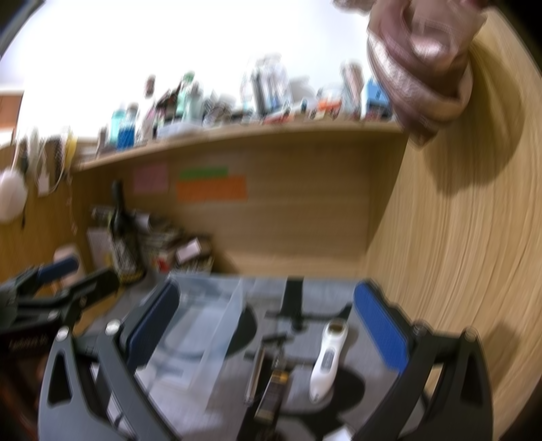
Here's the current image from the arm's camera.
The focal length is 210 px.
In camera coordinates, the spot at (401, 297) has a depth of 11.4 inches.
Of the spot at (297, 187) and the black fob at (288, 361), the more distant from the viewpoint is the spot at (297, 187).
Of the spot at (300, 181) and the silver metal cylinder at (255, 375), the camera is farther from the spot at (300, 181).
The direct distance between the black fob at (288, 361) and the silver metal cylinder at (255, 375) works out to 2.3 inches.
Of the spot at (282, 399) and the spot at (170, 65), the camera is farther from the spot at (170, 65).
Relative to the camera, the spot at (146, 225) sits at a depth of 18.7 inches.
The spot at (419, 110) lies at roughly 4.3 inches from the camera.
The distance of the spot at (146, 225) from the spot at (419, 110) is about 22.4 inches.
